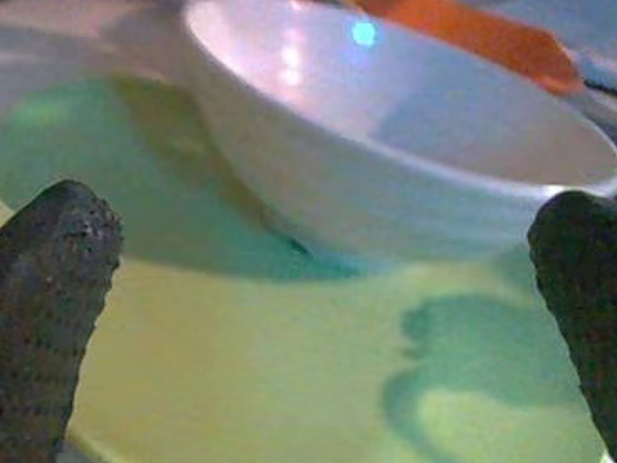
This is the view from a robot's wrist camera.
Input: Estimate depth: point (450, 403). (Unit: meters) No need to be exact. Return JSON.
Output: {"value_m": 0.21}
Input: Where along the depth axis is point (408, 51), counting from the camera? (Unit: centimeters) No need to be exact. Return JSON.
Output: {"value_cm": 31}
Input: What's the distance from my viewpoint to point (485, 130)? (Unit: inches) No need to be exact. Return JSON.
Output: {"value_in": 11}
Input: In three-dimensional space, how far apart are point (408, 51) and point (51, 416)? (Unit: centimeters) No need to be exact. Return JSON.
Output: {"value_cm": 26}
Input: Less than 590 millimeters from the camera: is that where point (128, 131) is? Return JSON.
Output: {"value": true}
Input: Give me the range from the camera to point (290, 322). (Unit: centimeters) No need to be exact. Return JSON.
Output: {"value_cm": 22}
